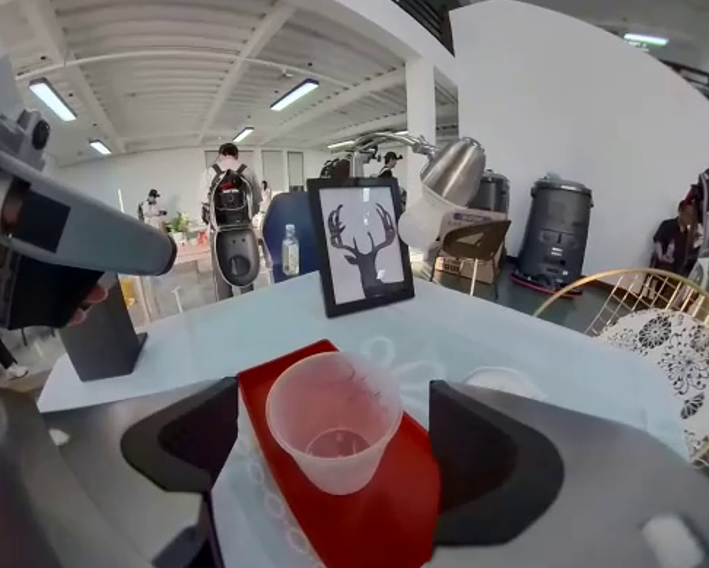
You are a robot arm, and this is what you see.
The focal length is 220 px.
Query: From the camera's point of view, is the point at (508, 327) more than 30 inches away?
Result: Nope.
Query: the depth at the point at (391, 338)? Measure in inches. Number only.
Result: 10.5
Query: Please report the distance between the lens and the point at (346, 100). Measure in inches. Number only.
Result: 117.6
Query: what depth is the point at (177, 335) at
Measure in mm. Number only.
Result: 254
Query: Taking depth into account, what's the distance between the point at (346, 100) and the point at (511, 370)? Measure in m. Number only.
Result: 4.188
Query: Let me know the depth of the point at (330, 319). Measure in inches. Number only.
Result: 12.2
